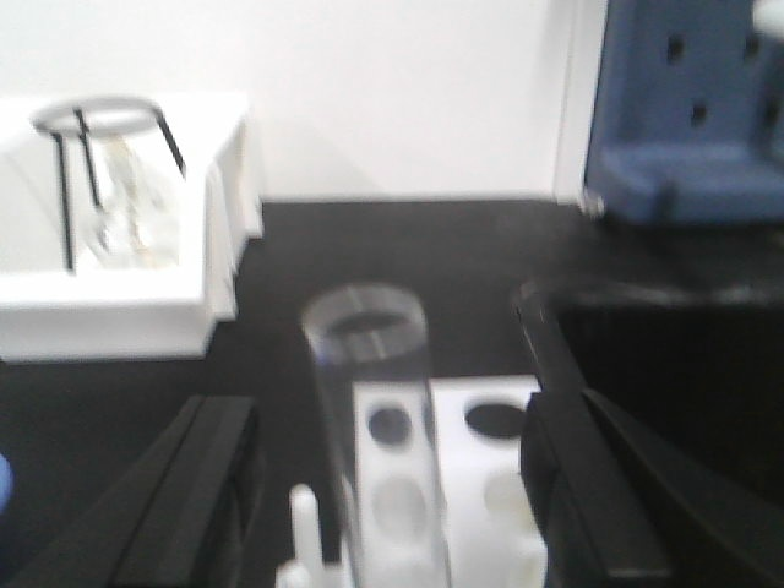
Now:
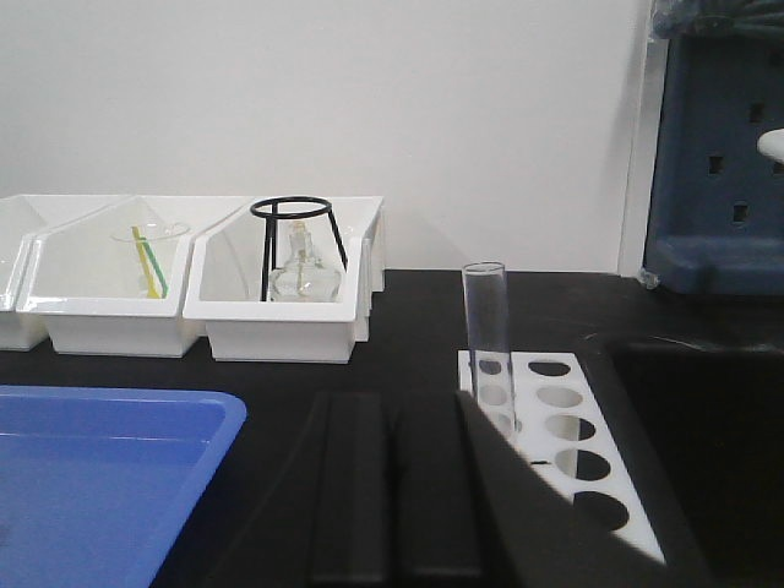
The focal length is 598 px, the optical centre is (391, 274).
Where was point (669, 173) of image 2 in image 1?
[622, 65]
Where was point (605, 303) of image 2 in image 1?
[543, 237]
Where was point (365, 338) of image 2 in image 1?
[231, 316]
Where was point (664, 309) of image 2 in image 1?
[614, 242]
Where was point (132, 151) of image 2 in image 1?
out of view
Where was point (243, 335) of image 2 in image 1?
[36, 327]
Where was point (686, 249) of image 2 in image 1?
[639, 164]
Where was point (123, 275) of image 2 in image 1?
out of view
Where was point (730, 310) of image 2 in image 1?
[691, 240]
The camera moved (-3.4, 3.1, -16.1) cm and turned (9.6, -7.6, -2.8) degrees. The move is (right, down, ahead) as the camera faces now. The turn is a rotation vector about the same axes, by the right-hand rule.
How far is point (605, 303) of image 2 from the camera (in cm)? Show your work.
Match in image 1: (543, 237)
Lens distortion: small
Corrected for the turn = (543, 237) rotated by (-9.6, 7.6, 2.8) degrees = (631, 348)
Disparity in y = 348 - 303 = 45 px
Pixels from centre = 348 - 274 = 74 px
Depth = (focal length · move down - pixels from centre · move ahead) / disparity = (598 · 3.1 - 74 · (-16.1)) / 45 = (1853.8 - (-1191.4)) / 45 = 3045.2 / 45 = 67.7 cm
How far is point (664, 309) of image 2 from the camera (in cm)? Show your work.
Match in image 1: (614, 242)
Lens distortion: small
Corrected for the turn = (614, 242) rotated by (-9.6, 7.6, 2.8) degrees = (711, 358)
Disparity in y = 358 - 309 = 49 px
Pixels from centre = 358 - 274 = 84 px
Depth = (focal length · move down - pixels from centre · move ahead) / disparity = (598 · 3.1 - 84 · (-16.1)) / 49 = (1853.8 - (-1352.4)) / 49 = 3206.2 / 49 = 65.4 cm
